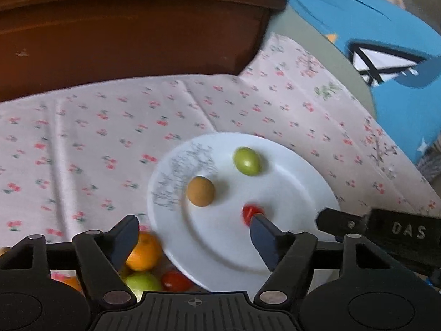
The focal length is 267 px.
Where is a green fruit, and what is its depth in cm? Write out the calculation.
Location: (246, 161)
Edges: (233, 161), (263, 161)
Size in pixels = 263 − 233 = 30 px
Physical size ≈ 3.4 cm
Depth = focal length × physical size ÷ size in pixels = 267 × 3.4 ÷ 30 = 30.3 cm
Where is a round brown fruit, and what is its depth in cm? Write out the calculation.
Location: (200, 190)
Edges: (187, 185), (214, 199)
Size in pixels = √((214 − 187)² + (199 − 185)²) = 30 px
Physical size ≈ 2.9 cm
Depth = focal length × physical size ÷ size in pixels = 267 × 2.9 ÷ 30 = 25.8 cm
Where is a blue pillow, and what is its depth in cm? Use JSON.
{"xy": [373, 34], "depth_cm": 25.6}
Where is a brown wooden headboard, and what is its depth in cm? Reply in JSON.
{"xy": [123, 34], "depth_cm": 33.3}
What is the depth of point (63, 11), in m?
0.27
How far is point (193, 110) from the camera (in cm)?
37.0
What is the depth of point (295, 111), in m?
0.39
